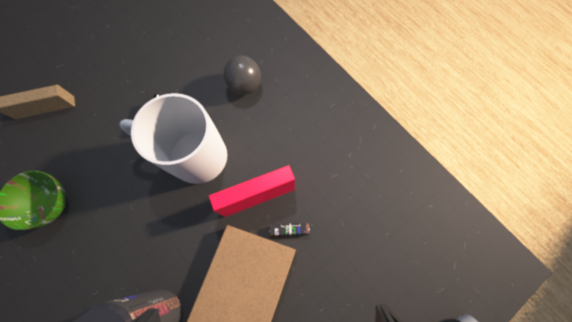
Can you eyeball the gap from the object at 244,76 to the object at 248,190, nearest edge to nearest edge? 144 millimetres
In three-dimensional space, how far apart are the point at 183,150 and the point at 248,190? 145 millimetres
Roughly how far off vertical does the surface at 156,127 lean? 1°
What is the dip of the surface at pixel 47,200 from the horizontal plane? 0°
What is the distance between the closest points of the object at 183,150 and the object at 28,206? 118 millimetres
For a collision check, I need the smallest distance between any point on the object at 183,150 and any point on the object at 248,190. 38 millimetres
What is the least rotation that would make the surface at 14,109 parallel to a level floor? 90°
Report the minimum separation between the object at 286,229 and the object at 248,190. 36 millimetres
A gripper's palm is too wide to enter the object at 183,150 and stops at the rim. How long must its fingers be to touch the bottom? 97 millimetres
